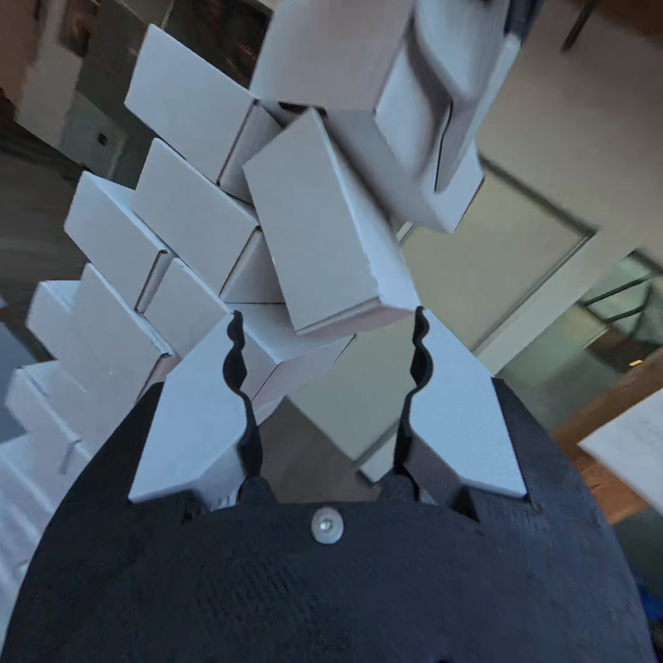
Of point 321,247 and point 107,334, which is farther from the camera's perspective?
point 107,334

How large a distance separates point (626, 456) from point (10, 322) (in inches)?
105.51

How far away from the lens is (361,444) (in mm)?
2445

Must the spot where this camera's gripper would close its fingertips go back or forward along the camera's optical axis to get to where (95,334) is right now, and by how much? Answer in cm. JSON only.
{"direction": "forward", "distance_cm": 6.6}

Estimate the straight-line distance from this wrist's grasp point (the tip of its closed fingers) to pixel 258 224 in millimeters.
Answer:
67

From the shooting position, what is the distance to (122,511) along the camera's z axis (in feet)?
0.184

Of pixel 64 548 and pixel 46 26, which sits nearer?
pixel 64 548

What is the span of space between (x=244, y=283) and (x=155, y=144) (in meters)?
0.111

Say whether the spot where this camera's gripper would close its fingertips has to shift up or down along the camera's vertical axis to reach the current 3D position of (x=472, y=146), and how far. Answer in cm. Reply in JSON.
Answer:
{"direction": "up", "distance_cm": 12.3}

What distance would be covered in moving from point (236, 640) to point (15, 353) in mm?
1100

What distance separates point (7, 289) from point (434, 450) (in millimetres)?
2602

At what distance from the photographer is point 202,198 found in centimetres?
17.6

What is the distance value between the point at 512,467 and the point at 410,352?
87.54 inches

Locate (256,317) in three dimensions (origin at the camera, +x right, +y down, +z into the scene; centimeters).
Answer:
(-5.1, -1.0, 19.0)

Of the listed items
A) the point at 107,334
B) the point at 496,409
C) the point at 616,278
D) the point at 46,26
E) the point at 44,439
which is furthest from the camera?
the point at 46,26

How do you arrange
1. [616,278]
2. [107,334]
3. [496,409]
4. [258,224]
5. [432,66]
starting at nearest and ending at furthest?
[496,409] < [432,66] < [258,224] < [107,334] < [616,278]

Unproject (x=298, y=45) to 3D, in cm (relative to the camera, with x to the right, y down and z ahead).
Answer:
(-1.8, -15.7, 15.2)

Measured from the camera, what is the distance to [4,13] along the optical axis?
3936mm

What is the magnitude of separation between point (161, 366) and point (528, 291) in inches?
89.06

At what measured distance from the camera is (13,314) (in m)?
1.602

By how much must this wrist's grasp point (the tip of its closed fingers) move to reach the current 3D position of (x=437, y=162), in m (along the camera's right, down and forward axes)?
(0.067, -0.090, 0.018)

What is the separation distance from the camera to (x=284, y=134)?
0.503ft

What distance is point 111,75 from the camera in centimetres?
283.5

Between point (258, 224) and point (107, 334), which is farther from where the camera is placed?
point (107, 334)

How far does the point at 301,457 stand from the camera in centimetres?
214.4

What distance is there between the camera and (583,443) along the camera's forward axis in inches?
27.19

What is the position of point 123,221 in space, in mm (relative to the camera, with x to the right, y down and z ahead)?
(-148, -78, 197)
